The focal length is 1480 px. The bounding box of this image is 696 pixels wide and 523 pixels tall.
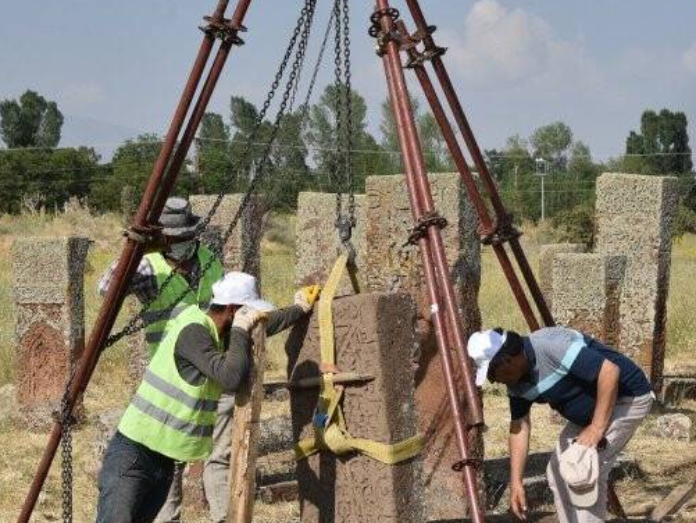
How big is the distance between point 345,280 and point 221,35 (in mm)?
1700

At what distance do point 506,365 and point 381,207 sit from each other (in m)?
3.29

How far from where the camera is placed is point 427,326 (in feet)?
30.8

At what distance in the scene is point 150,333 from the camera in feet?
27.3

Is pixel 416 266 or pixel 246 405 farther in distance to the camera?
pixel 416 266

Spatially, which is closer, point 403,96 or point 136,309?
point 403,96

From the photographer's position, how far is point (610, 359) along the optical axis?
7.25m

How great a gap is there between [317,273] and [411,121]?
6.14m

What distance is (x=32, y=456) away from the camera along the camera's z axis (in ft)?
37.4

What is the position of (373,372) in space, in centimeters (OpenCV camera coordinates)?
(12, 51, 679)

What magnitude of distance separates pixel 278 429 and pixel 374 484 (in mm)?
4213

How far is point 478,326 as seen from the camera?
10.5m

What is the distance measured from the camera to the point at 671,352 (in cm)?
1683

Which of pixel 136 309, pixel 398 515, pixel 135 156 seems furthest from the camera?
pixel 135 156

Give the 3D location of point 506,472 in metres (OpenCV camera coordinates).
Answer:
(1.03, 1.36, 9.51)

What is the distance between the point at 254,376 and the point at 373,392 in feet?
1.80

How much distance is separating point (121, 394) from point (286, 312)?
7.39 metres

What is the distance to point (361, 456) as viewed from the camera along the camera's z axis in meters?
6.87

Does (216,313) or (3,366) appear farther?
(3,366)

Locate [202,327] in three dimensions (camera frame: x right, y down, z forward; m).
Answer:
(-0.66, 0.30, 6.73)

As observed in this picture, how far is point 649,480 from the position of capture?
1014 cm

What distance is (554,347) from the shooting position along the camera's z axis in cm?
720

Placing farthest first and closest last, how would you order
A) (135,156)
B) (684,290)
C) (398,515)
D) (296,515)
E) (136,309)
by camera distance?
(135,156), (684,290), (136,309), (296,515), (398,515)
